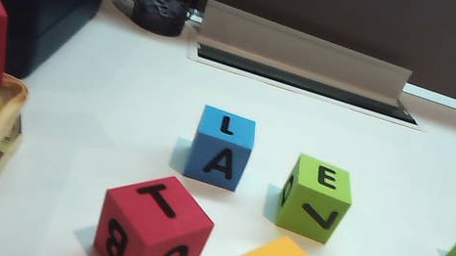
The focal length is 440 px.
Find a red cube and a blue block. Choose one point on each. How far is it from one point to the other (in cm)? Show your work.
Red cube: pixel (152, 232), depth ≈ 26.4 cm
Blue block: pixel (222, 146), depth ≈ 38.3 cm
Difference across the image ≈ 6.5 cm
Depth difference = 38.3 − 26.4 = 11.9 cm
Distance = √(difference across the image² + depth difference²) = √(6.5² + 11.9²) = 13.6 cm
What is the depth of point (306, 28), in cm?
73.6
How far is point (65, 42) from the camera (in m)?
0.514
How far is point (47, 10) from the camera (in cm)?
41.4
